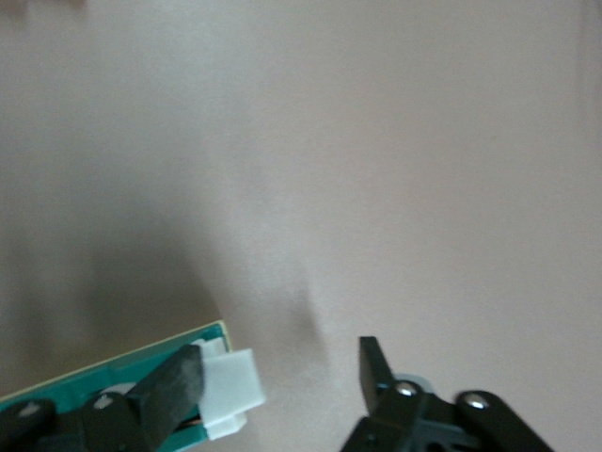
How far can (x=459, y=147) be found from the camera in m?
0.257

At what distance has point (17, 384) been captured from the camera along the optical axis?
0.585ft

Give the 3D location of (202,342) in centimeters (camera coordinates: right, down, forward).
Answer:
(-4.4, 5.0, 15.8)

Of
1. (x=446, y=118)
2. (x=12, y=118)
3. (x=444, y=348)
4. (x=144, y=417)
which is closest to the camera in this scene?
(x=144, y=417)

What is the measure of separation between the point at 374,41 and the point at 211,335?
21.9 centimetres

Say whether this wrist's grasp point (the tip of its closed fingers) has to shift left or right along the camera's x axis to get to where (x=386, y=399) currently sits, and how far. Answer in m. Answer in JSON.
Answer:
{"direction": "right", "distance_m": 0.035}

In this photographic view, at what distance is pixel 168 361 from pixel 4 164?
14.6cm

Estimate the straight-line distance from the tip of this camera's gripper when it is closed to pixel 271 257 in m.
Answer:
0.068

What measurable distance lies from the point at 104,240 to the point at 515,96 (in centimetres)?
30.0

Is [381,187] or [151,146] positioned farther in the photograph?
[381,187]

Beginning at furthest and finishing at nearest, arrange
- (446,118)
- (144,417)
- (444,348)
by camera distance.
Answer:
(446,118)
(444,348)
(144,417)

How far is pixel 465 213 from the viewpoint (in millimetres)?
251

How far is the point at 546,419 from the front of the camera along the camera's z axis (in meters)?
0.244

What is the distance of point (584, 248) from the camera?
0.269 meters

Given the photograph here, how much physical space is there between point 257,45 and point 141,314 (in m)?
0.178

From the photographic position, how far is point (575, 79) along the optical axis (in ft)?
0.950

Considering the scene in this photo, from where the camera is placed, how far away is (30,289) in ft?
0.608

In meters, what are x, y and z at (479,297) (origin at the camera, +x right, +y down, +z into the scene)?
(0.119, 0.047, 0.245)

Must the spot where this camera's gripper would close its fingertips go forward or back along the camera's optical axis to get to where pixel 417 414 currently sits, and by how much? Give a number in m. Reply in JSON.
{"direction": "back", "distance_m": 0.063}

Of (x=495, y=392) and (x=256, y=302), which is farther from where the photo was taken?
(x=495, y=392)

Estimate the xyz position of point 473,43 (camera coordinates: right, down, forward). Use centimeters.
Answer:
(12.8, -13.8, 27.2)

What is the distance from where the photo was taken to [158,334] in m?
0.196

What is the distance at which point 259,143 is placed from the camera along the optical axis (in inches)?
8.82

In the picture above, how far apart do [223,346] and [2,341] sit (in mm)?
116

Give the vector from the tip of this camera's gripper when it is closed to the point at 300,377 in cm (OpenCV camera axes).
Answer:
(0.9, 2.7, 4.7)

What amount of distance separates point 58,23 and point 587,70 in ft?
1.251
